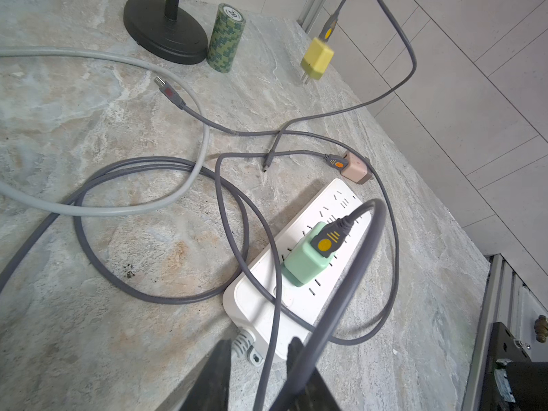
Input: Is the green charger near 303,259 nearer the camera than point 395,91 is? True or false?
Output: true
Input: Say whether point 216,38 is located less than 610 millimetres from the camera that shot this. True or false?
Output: true
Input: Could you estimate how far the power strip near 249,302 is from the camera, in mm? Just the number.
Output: 177
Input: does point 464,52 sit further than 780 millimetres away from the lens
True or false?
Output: false
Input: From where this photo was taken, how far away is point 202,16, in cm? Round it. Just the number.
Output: 40
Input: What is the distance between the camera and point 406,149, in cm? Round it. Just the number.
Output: 60
